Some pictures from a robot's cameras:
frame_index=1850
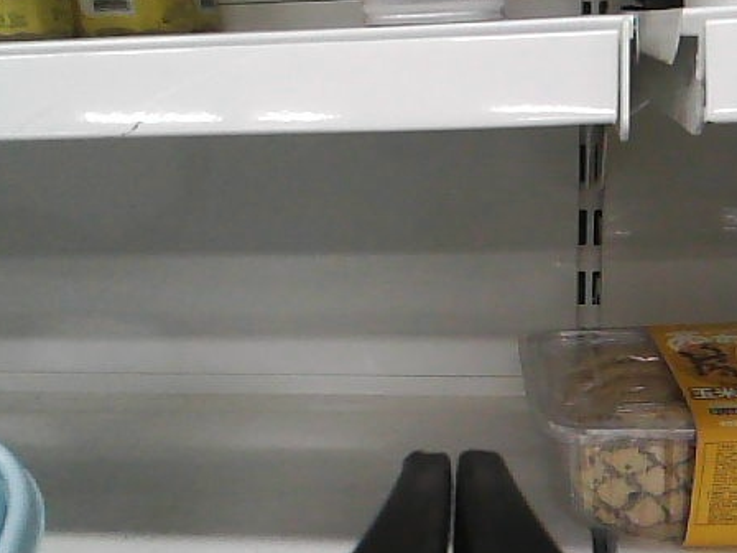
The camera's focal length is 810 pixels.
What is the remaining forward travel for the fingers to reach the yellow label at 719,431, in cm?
~27.2 cm
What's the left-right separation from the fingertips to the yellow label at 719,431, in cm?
14.0 cm to the right
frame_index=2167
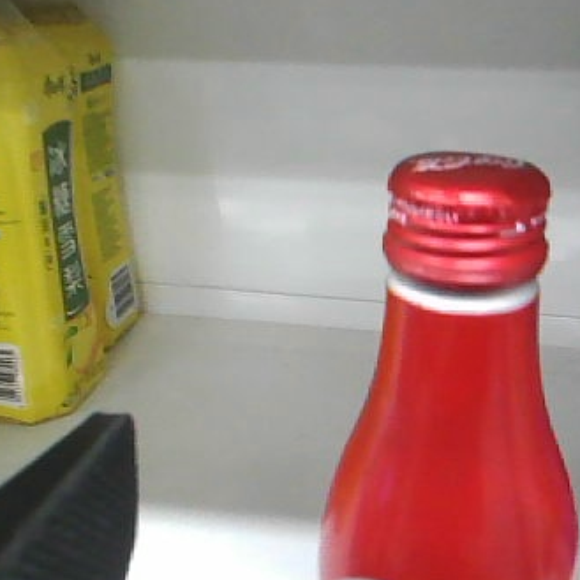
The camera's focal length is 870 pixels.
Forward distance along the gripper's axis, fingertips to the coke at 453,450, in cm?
~2.4 cm
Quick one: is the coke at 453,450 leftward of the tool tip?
Nope
